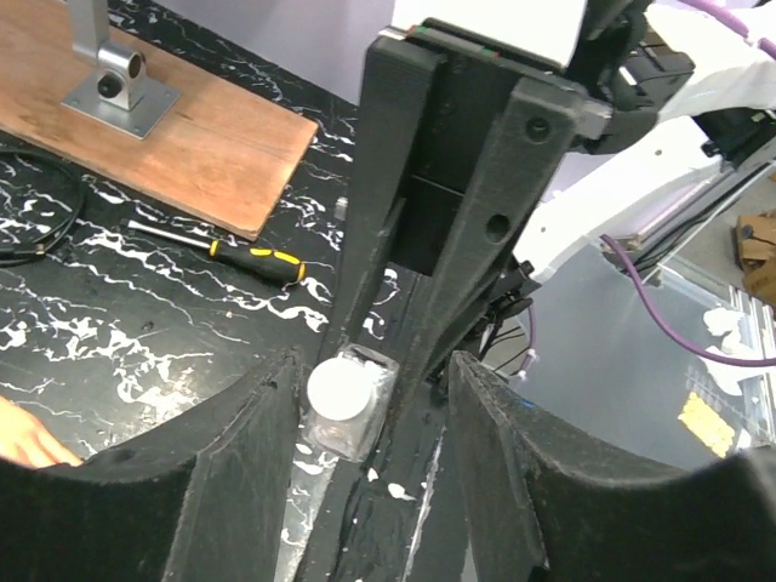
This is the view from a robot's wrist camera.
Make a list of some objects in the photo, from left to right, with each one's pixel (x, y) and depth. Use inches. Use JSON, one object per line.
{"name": "silver metal bracket", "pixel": [120, 93], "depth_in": 23.8}
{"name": "yellow and black screwdriver", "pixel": [279, 267], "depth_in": 22.7}

